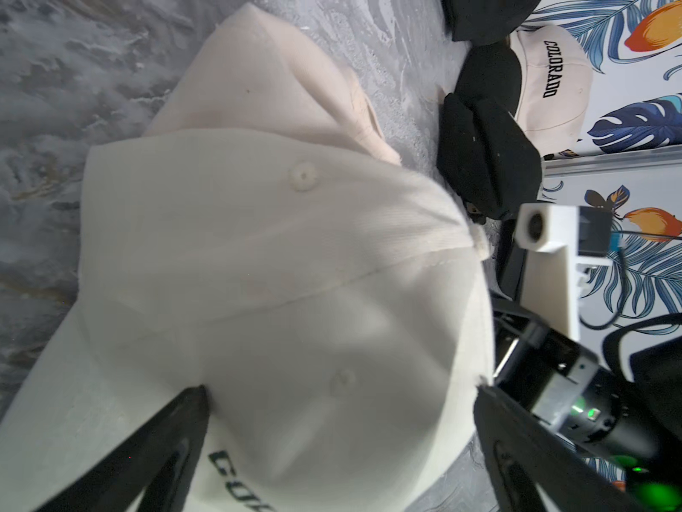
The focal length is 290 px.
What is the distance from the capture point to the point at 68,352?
0.342 ft

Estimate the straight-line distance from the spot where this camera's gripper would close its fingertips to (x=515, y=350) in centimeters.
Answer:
15.5

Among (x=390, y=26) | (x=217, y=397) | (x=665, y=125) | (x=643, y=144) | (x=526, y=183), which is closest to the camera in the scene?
(x=217, y=397)

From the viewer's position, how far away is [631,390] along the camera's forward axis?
0.671 feet

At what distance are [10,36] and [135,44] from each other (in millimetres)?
38

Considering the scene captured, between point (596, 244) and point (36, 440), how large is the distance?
1.021 ft

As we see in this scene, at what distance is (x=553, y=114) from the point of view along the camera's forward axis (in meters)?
0.439

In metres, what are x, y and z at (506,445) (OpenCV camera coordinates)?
(0.049, 0.053, 0.088)

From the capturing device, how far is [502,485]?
0.287 ft

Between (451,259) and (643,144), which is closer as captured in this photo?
(451,259)

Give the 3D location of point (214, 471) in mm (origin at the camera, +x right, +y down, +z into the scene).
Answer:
(-40, 64, 95)

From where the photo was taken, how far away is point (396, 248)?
0.095 meters

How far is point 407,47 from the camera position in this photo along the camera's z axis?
0.841 feet

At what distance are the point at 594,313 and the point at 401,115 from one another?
0.678 metres

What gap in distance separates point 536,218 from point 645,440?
0.501ft

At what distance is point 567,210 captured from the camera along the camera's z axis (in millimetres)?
197

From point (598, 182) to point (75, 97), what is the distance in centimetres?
95.8

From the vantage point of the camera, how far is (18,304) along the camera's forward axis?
104 mm

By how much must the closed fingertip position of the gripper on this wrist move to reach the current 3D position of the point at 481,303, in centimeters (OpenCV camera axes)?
(4.9, -3.1, 0.4)

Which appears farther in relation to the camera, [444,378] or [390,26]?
[390,26]

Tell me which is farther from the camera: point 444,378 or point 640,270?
point 640,270

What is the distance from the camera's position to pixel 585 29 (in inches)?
17.94

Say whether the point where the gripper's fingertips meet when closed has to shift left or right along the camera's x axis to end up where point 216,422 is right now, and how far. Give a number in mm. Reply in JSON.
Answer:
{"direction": "left", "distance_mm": 41}

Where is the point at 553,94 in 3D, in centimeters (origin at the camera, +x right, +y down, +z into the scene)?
(32.7, -23.4, 42.7)

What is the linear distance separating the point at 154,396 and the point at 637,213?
91.9cm

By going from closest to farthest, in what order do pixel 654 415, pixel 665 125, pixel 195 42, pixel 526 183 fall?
1. pixel 195 42
2. pixel 654 415
3. pixel 526 183
4. pixel 665 125

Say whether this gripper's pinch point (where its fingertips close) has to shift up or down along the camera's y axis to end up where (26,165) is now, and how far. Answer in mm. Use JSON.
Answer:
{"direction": "up", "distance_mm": 76}
